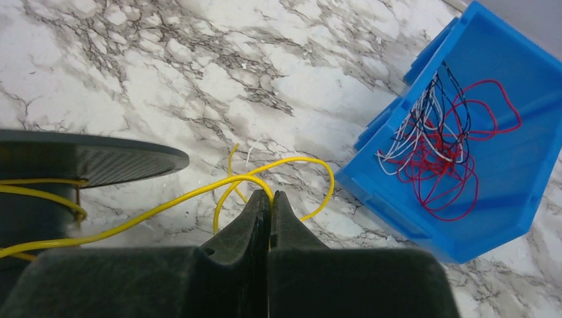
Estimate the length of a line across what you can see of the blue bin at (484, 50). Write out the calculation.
True span ~ 25.0 cm
Edges: (406, 236), (540, 49)
Span in pixels = sqrt((540 - 406)**2 + (236 - 49)**2) = 230 px
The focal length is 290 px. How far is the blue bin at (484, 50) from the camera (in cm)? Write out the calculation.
Distance from the camera = focal length * true span / span in pixels = 290 * 25.0 / 230 = 31.5 cm
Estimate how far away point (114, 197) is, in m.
0.302
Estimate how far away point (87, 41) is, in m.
0.346
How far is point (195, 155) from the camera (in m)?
0.329
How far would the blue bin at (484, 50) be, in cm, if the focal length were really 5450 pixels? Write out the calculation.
Distance from the camera = focal length * true span / span in pixels = 5450 * 25.0 / 230 = 592.4 cm
